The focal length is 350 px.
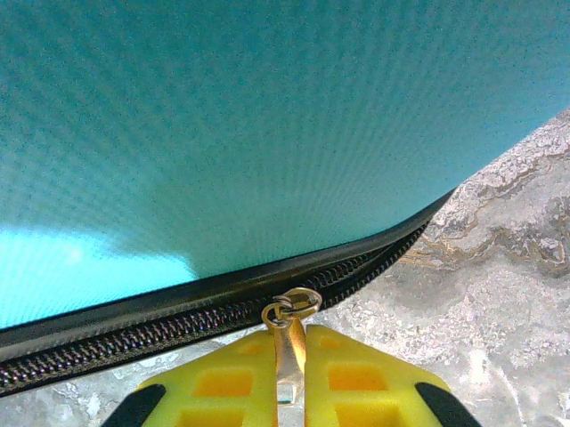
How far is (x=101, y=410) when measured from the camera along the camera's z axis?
166mm

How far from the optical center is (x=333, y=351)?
0.076m

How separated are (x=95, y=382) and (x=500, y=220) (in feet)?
0.802

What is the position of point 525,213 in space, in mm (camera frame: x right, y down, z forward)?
(152, -1, 218)

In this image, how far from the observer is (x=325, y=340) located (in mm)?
82

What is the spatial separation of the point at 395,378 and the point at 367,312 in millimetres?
131

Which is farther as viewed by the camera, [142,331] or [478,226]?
[478,226]

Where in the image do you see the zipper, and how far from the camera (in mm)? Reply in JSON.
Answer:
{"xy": [134, 342], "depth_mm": 80}

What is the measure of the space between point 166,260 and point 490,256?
0.203 metres

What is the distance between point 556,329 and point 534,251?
0.046m

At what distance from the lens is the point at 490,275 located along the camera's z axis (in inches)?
8.03

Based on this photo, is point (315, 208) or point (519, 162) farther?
point (519, 162)

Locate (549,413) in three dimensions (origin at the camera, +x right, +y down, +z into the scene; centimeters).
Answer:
(14.0, 10.6, 18.4)

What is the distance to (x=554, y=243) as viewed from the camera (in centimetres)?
21.4

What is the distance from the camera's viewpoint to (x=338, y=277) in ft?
0.299

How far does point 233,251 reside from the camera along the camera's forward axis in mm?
73

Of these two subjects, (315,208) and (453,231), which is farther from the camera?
(453,231)

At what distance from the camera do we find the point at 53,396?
166 millimetres
